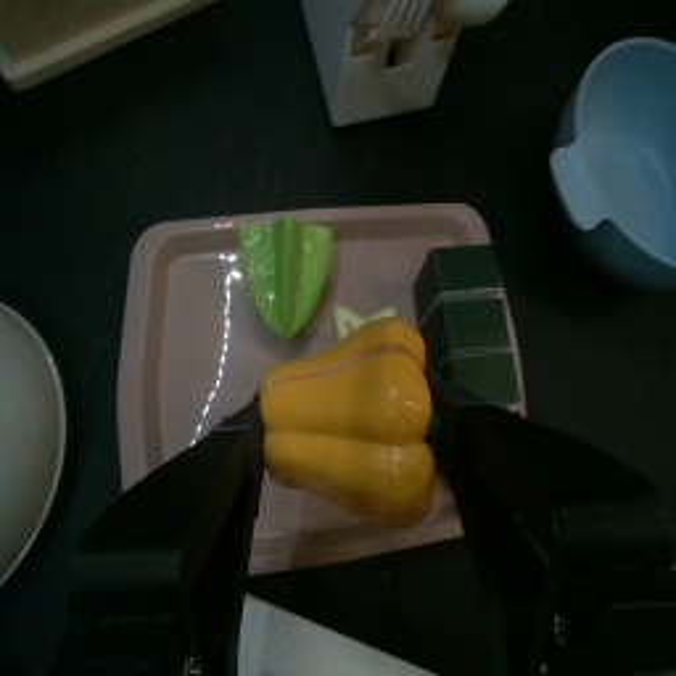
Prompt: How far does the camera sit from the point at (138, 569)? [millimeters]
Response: 70 mm

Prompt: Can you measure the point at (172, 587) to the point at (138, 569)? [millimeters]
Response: 6 mm

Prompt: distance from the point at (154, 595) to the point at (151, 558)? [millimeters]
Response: 5 mm

